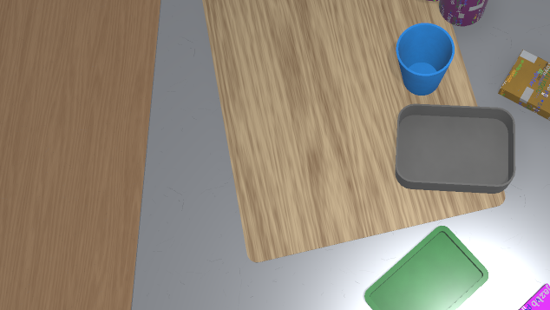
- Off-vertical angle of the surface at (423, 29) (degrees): 7
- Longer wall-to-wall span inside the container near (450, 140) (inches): 6.2
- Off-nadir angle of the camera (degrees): 19
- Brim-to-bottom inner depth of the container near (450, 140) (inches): 1.6
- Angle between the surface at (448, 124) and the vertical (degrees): 90
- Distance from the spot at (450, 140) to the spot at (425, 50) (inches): 5.3
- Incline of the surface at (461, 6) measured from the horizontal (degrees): 89
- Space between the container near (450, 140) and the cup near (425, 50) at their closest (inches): 1.0
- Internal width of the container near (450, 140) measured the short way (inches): 4.3
